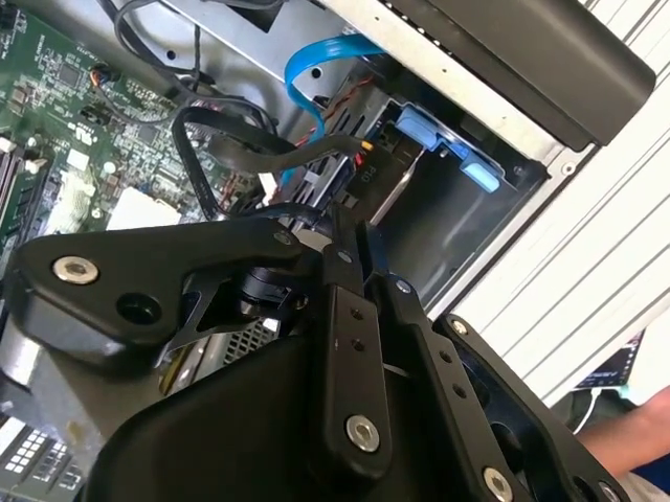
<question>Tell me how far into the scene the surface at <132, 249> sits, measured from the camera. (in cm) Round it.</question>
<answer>About 8 cm</answer>
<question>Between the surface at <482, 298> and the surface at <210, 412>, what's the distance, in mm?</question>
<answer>About 352 mm</answer>
